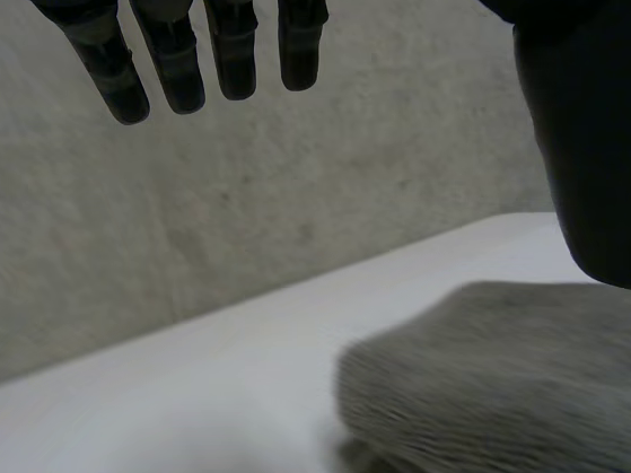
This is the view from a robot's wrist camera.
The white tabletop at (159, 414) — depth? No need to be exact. 39 cm.
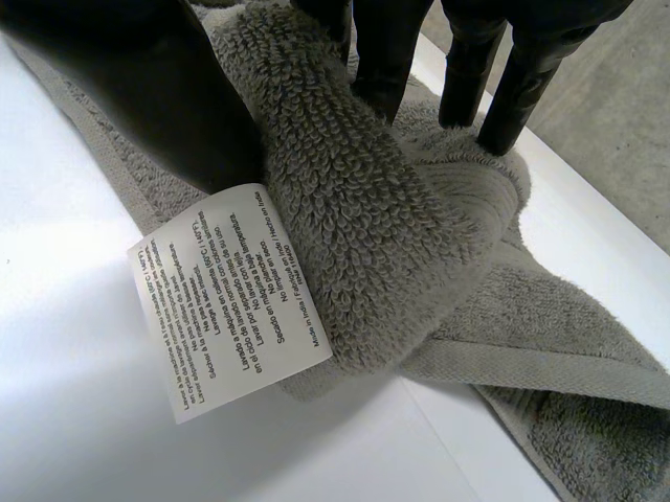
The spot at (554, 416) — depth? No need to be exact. 18 cm.
